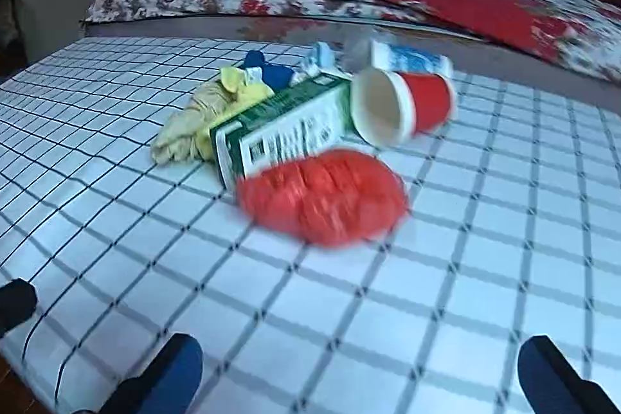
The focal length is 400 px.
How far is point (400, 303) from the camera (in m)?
0.22
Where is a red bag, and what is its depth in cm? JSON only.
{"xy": [334, 198], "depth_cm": 22.7}
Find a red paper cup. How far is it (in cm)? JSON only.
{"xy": [391, 106], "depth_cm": 31.5}
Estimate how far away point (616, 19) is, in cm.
64.9
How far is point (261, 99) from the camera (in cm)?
29.9
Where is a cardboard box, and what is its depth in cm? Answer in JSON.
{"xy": [302, 120], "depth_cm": 29.7}
